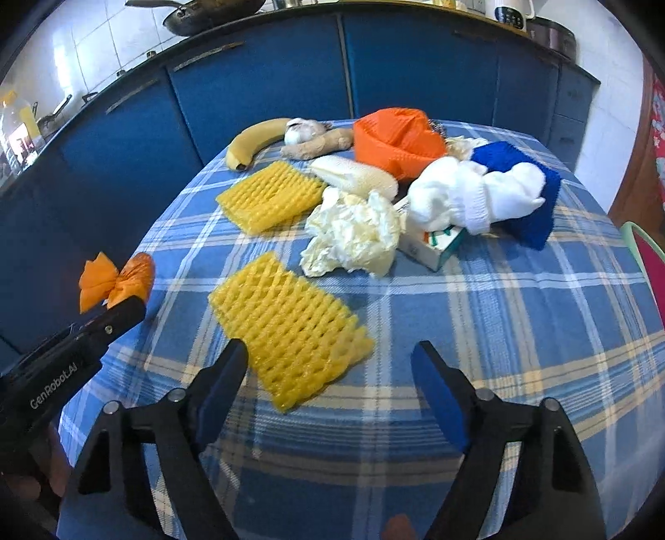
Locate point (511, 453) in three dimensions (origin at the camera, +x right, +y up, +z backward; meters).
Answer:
(0.088, -0.086, -0.076)

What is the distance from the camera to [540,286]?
130 mm

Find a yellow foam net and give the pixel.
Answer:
(290, 327)

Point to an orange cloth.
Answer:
(395, 137)

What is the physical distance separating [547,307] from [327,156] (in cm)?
20.7

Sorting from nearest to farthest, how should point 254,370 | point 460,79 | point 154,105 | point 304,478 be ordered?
1. point 304,478
2. point 254,370
3. point 154,105
4. point 460,79

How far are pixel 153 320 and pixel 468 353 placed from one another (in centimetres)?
21.1

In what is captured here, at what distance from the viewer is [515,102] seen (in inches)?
20.33

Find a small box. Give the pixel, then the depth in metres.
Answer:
(437,249), 0.139 metres

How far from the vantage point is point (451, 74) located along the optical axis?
1.479 ft

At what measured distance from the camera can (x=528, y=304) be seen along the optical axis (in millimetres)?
124

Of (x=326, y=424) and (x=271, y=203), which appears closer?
(x=326, y=424)

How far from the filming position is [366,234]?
0.12 m

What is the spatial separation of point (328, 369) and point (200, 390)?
61 millimetres

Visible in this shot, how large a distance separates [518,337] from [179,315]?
0.22m

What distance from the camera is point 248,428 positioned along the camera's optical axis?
4.18 inches

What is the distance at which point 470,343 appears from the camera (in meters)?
0.12

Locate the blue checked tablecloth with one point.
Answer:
(498, 332)

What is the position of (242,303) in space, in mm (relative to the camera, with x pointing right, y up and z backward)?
(-50, -16, -138)

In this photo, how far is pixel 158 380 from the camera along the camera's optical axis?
0.412ft

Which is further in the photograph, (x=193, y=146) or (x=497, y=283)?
(x=193, y=146)
